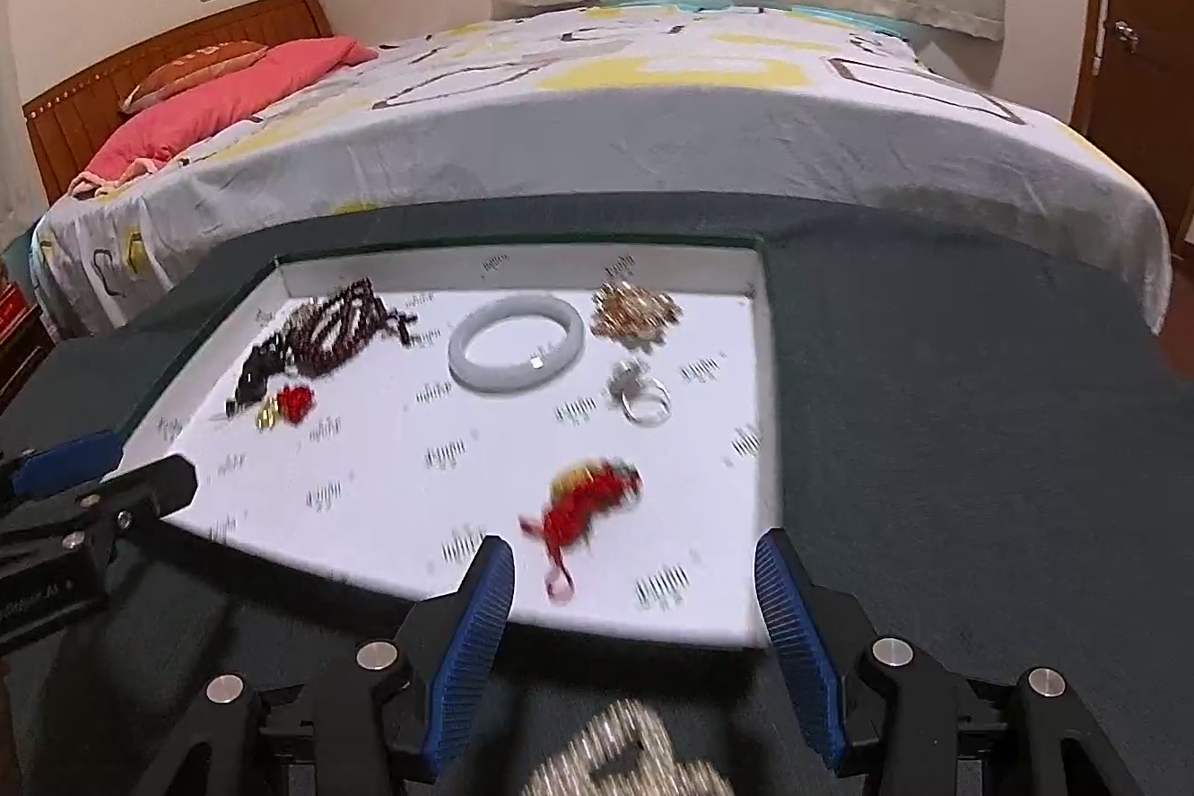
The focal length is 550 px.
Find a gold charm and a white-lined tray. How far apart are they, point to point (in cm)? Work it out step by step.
Gold charm: at (630, 312), depth ≈ 26.3 cm
White-lined tray: at (386, 491), depth ≈ 20.9 cm
Offset across the image ≈ 12.8 cm
Depth offset = 26.3 - 20.9 = 5.4 cm
Straight-line distance = √(offset across the image² + depth offset²) = √(12.8² + 5.4²) = 13.9 cm
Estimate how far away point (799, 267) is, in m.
0.327
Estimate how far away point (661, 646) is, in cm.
15.8
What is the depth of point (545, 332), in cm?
27.6
